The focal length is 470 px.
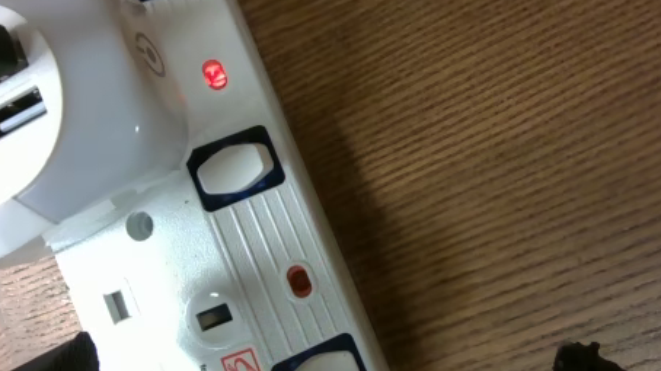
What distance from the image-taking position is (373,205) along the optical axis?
12.9 cm

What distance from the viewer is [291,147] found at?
11.9 cm

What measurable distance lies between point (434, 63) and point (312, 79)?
3.3 centimetres

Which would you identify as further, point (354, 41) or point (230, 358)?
point (354, 41)

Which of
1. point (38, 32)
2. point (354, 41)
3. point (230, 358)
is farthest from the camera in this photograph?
point (354, 41)

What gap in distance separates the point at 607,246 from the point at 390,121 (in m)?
0.064

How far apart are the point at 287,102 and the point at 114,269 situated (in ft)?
0.206

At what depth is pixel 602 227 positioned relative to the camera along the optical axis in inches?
4.72

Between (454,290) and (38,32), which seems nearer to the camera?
(38,32)

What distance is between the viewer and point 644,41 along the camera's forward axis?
0.118 metres

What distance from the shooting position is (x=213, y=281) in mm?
111

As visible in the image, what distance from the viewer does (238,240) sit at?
0.111 metres

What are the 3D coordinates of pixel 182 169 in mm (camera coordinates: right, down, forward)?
(-35, -4, 111)

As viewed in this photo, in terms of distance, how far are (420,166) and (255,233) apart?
4.7cm

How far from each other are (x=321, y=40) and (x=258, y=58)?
20 mm

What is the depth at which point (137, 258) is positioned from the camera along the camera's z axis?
113mm

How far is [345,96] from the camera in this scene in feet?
0.427

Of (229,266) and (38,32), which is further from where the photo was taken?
(229,266)

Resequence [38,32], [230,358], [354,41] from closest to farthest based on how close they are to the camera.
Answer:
1. [38,32]
2. [230,358]
3. [354,41]

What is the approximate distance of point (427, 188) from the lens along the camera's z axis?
12.7 centimetres

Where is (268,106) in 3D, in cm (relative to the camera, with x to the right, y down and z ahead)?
(-1.5, -1.9, 11.6)

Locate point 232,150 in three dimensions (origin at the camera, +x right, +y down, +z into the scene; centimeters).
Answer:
(-2.3, -0.8, 11.2)

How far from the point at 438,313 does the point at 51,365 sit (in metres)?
0.090
